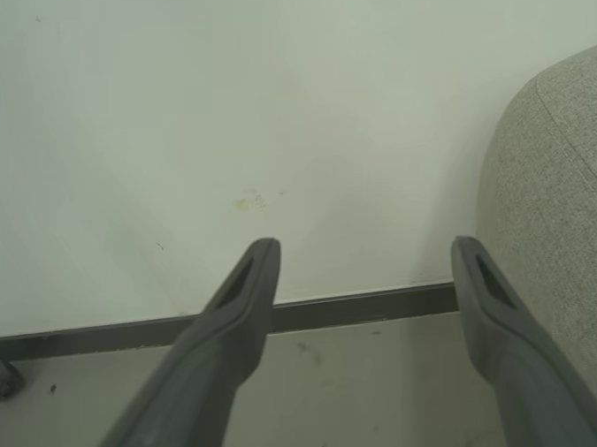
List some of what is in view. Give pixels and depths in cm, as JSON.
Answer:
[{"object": "dark skirting", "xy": [347, 311], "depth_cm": 51.9}]

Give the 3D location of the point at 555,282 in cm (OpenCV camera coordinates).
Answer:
(10.5, 2.5, 16.4)

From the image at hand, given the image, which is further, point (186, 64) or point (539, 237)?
point (186, 64)

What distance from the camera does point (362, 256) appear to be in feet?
1.551

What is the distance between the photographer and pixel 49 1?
0.364 meters

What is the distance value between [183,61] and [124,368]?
1.383 ft

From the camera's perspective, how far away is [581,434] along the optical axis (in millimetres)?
57

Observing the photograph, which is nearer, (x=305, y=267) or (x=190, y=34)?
(x=190, y=34)

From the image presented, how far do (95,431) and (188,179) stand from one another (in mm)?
324

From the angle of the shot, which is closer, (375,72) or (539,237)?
(539,237)

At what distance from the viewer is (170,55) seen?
0.371 metres

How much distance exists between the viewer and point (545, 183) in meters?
0.189

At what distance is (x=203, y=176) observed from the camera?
1.452ft

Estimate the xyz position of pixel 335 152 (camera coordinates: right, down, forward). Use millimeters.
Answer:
(34, -65, 396)

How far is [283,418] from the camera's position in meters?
0.471

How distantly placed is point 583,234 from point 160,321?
542mm

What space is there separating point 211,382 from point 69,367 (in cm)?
66.8

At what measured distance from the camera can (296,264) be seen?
49.8cm
